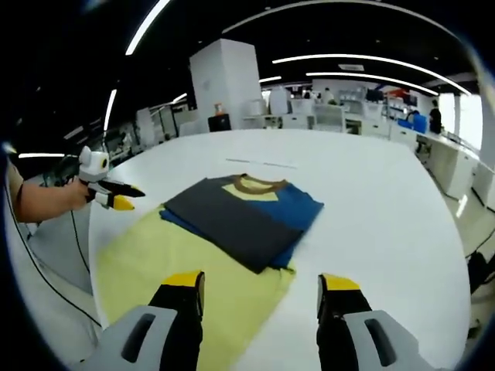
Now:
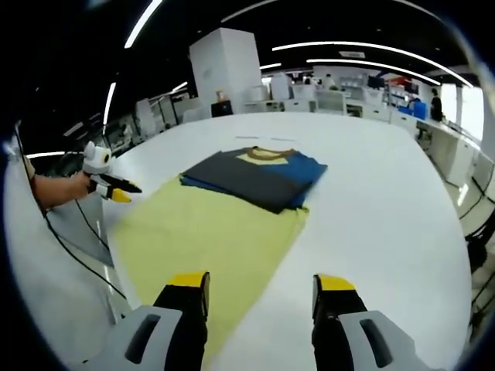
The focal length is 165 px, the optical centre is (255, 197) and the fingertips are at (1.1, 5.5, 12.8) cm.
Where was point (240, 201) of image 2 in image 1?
[218, 251]
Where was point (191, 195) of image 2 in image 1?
[169, 234]
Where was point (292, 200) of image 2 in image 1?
[276, 257]
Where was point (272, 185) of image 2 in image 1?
[256, 232]
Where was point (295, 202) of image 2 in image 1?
[280, 260]
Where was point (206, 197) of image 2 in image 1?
[183, 240]
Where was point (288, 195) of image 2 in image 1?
[272, 250]
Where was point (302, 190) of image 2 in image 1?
[289, 243]
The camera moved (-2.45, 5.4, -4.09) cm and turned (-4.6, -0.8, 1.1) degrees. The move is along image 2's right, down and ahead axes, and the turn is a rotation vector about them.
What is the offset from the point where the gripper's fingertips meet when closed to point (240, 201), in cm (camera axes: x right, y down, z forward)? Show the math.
Same point in image 1: (218, 251)
Lens distortion: too large to triangulate
Estimated depth ≈ 27.5 cm
Right of the camera = (x − centre x) × depth ÷ focal length = (240 − 255) × 27.5 ÷ 165 = -2.5 cm
Down from the camera = (y − centre y) × depth ÷ focal length = (201 − 197) × 27.5 ÷ 165 = 0.7 cm
From the fingertips = (right, down, depth) − fingertips = (-2.5, 0.7, 27.5) − (1.1, 5.5, 12.8) = (-3.6, -4.8, 14.7) cm
Between the fingers? no
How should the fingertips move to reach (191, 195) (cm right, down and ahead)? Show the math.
Same point in image 1: (169, 234)
Lens distortion: too large to triangulate
Estimated depth ≈ 32.1 cm
Right of the camera ≈ -13.2 cm
Down from the camera ≈ -0.4 cm
From the fingertips = (right, down, depth) − fingertips = (-13.2, -0.4, 32.1) − (1.1, 5.5, 12.8) = (-14.3, -5.9, 19.3) cm
Between the fingers? no
